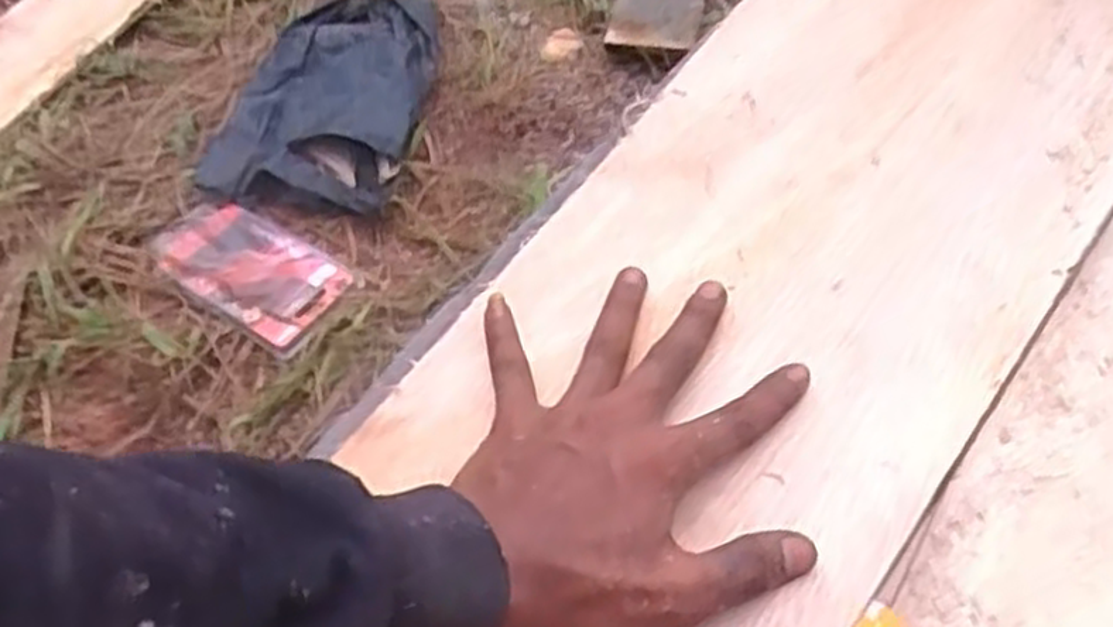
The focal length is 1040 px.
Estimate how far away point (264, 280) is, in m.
0.737
